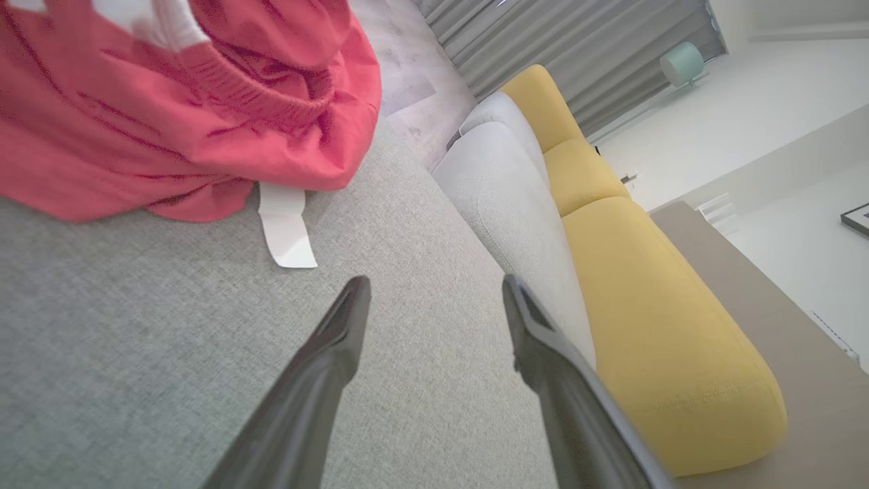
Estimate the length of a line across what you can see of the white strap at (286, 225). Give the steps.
Physical size ≈ 2.3 cm
Edge pixels: (263, 229), (304, 222)
Apparent size = sqrt((304 - 263)^2 + (229 - 222)^2) = 42 px
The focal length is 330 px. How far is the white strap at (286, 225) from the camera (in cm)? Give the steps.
Distance = focal length * physical size / apparent size = 330 * 2.3 / 42 = 18.1 cm
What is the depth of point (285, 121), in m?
0.15
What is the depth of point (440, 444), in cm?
19.8
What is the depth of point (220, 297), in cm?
13.8
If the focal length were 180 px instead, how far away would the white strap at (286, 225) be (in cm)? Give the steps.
Distance = focal length * physical size / apparent size = 180 * 2.3 / 42 = 9.9 cm
